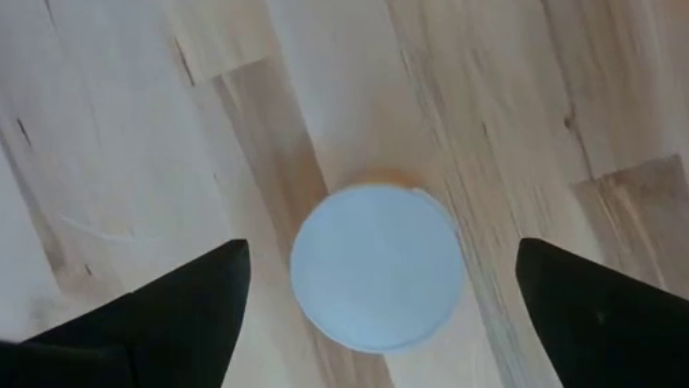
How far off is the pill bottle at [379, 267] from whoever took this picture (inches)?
4.4 inches
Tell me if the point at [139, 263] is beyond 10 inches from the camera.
no
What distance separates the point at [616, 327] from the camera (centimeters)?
7.2 centimeters
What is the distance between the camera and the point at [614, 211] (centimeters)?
16.8 centimeters
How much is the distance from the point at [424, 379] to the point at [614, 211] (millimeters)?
102 millimeters
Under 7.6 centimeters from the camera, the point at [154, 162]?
no
